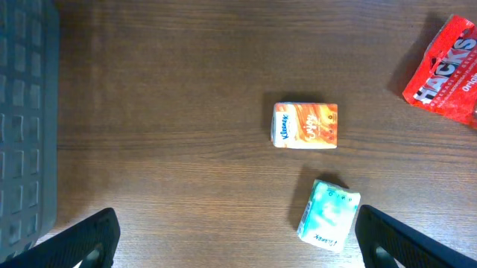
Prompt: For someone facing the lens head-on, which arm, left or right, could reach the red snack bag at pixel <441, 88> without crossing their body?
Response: left

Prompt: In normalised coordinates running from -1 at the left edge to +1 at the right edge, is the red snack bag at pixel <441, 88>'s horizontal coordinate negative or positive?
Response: positive

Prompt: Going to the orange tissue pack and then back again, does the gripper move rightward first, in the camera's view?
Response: yes

